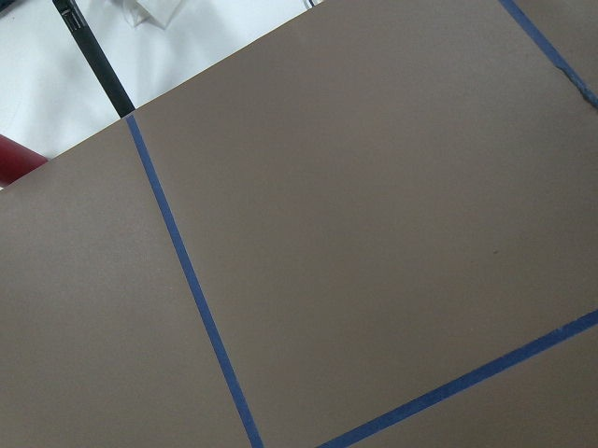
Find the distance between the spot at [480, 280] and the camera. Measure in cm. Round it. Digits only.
37
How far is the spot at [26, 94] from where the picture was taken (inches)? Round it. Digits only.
27
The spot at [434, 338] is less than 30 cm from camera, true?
no
